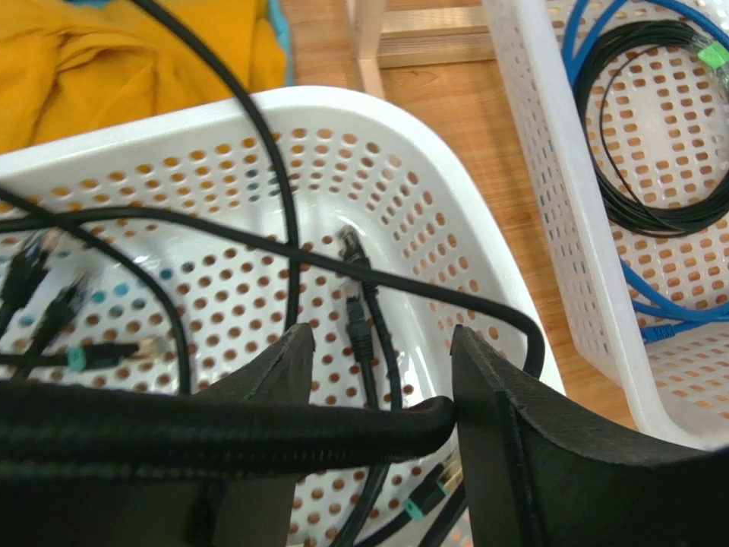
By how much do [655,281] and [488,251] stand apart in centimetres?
16.4

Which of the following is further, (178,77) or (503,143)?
(503,143)

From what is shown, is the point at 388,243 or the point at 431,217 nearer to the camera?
the point at 431,217

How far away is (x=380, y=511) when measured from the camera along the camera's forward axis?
0.254 m

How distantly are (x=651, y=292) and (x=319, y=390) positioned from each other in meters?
0.183

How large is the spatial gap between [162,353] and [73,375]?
43mm

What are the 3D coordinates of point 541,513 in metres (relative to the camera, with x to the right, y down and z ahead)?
(0.023, 0.032, 0.063)

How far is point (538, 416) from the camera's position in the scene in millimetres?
79

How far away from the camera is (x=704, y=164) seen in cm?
32.0

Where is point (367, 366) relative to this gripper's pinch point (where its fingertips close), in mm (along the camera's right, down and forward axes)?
(-3, 30, 117)

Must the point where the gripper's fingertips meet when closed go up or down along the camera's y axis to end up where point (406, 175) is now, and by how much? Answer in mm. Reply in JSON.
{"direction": "up", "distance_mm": 67}

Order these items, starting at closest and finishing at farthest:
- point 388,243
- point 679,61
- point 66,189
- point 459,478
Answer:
point 66,189 < point 459,478 < point 388,243 < point 679,61

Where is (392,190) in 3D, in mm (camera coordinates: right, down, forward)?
(15, -43, 254)

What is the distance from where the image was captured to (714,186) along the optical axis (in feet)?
1.044

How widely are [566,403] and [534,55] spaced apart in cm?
16.6

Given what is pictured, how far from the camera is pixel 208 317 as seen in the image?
0.872ft

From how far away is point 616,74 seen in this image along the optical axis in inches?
12.42

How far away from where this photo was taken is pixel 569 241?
23.8cm

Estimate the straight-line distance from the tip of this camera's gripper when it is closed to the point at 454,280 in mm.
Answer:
103

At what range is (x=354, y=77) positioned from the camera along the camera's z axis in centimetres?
33.8

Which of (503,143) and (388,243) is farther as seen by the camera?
(503,143)

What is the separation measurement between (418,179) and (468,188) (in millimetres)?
28

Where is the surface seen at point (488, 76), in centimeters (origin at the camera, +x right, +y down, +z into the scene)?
(8.9, -14.1, 34.9)

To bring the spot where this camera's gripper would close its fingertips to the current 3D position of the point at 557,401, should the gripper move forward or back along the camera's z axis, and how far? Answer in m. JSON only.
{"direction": "back", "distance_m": 0.061}

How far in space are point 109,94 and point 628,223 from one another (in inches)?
11.92

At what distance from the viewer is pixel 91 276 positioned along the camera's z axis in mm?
258

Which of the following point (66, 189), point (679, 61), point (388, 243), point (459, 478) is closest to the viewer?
point (66, 189)
